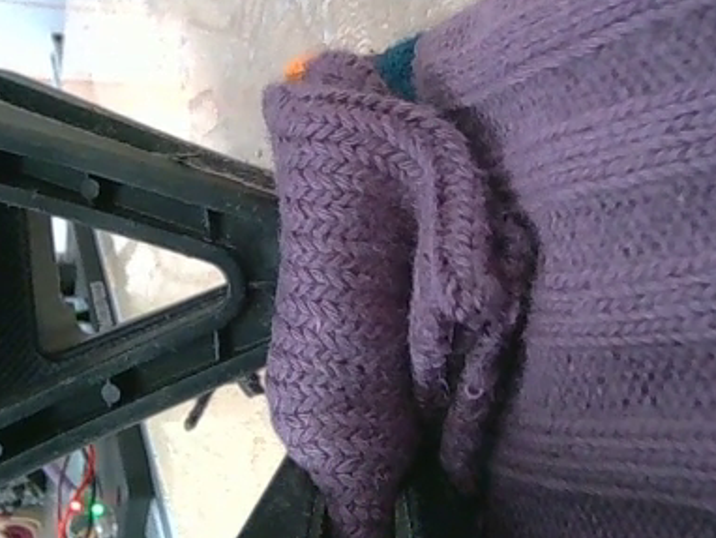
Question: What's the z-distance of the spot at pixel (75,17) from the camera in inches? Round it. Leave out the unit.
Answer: 17

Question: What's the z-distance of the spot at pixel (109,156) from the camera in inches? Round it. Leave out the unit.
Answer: 3

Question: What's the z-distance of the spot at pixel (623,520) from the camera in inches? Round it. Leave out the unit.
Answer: 3

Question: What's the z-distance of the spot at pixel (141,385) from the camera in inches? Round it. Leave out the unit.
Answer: 4

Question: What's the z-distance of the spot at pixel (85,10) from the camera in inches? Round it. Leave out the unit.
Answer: 16

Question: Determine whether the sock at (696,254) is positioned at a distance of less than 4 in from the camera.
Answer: yep

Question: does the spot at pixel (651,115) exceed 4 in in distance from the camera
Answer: nope

